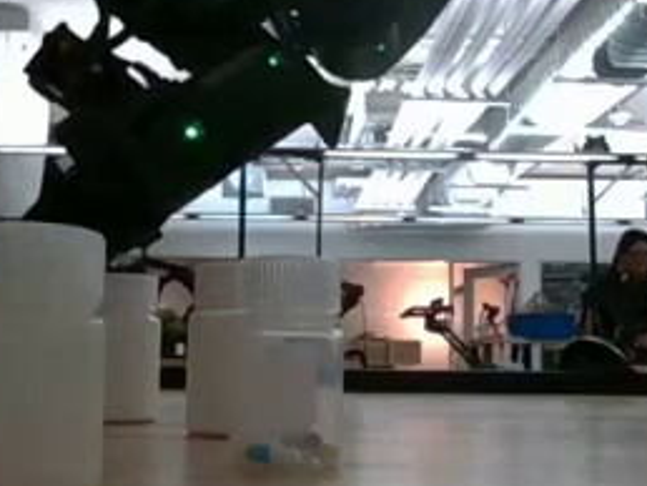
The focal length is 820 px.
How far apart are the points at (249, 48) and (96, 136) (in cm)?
12.6
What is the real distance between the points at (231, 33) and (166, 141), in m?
0.08
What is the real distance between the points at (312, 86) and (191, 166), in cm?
7.9
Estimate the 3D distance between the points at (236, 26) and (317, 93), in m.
0.06
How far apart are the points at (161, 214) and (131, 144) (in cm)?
3.3
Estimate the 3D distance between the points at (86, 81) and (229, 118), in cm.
7.5
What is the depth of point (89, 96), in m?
0.42
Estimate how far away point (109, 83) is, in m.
0.41
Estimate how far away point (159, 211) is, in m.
0.36
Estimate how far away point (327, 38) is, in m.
0.43
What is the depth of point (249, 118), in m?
0.43
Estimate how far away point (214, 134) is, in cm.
42.9
